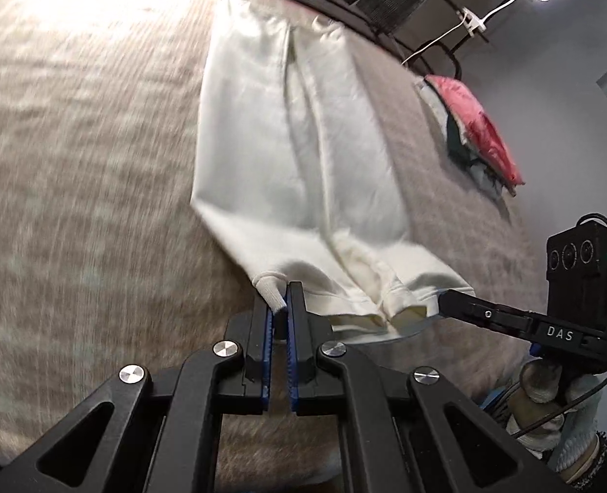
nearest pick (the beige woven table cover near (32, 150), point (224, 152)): the beige woven table cover near (32, 150)
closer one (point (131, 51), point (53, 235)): point (53, 235)
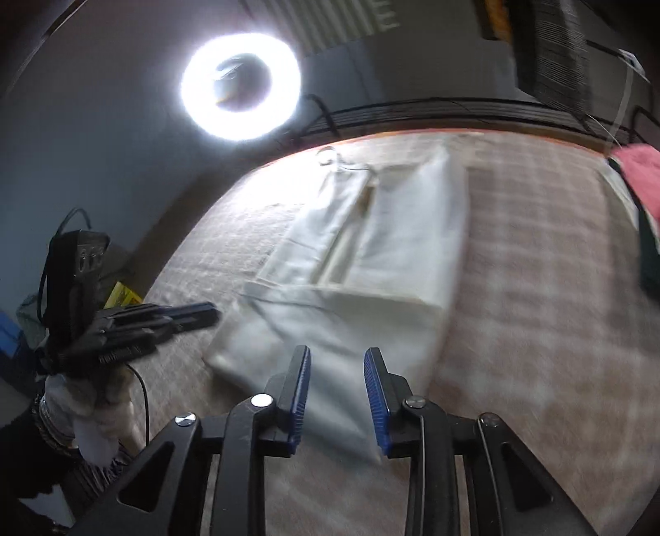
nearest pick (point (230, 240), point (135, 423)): point (135, 423)
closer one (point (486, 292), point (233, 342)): point (486, 292)
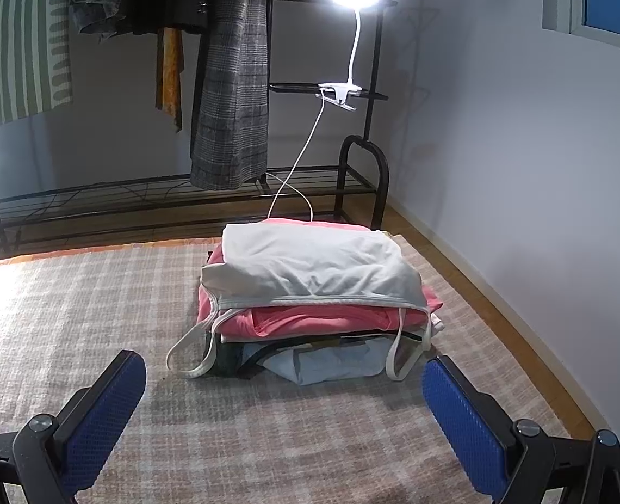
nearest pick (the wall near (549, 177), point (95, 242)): the wall near (549, 177)
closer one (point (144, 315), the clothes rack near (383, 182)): point (144, 315)
